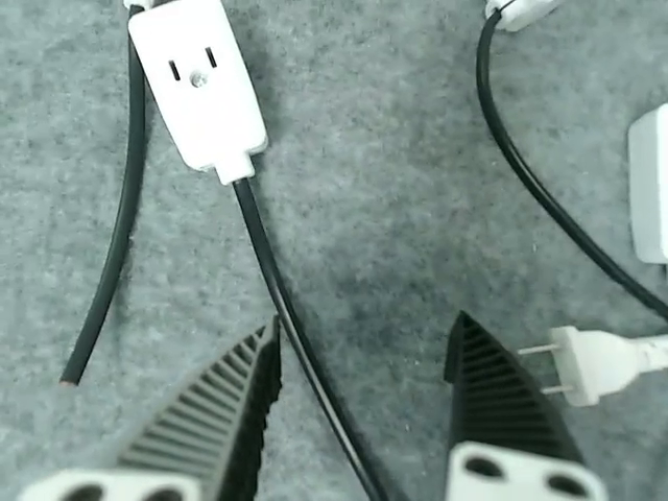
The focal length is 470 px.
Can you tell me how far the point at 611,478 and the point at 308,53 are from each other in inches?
6.92

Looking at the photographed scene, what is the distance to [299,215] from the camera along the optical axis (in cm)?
16.4

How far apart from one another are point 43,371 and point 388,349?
115mm

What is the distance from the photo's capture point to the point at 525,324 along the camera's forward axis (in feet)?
0.52

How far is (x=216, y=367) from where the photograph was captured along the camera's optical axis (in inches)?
4.04

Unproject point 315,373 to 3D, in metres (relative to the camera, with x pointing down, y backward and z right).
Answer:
(0.039, -0.151, -0.005)

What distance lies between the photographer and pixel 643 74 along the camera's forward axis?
16.9 centimetres

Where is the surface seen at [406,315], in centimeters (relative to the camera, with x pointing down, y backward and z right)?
(2.2, -15.8, 2.5)

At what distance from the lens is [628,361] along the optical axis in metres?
0.14

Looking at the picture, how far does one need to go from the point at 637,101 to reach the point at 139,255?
0.600 feet

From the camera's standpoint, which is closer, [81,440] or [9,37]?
[81,440]

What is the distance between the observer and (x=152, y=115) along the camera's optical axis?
0.17 m

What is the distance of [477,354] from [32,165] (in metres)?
0.16

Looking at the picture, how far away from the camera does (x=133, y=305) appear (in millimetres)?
160

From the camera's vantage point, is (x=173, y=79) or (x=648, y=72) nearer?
(x=173, y=79)

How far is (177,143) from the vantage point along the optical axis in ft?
0.49

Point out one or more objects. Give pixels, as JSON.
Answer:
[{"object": "cable", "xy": [265, 261]}]
